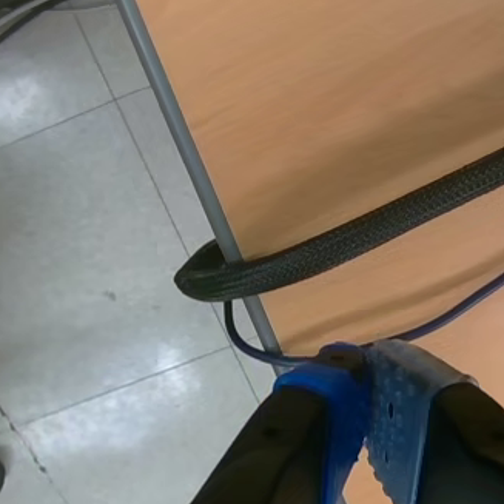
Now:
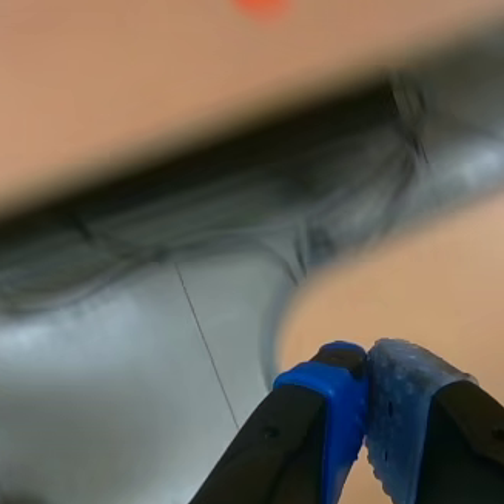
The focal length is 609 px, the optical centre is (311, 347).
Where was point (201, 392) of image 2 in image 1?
[121, 167]
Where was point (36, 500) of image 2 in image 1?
out of view
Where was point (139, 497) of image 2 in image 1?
[67, 286]
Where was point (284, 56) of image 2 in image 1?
out of view
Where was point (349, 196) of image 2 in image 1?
out of view
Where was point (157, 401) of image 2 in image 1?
[74, 179]
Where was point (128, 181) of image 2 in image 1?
out of view
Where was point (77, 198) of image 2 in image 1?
out of view
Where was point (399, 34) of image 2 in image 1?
out of view
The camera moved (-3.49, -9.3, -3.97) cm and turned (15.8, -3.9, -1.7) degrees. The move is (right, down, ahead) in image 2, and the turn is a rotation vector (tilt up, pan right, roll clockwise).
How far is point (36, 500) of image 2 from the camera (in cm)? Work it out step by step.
Same point in image 1: out of view, so can't triangulate
Depth by eye ≈ 103.7 cm
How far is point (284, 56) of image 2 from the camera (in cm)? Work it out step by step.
Same point in image 1: out of view, so can't triangulate
Depth by eye ≈ 28.5 cm
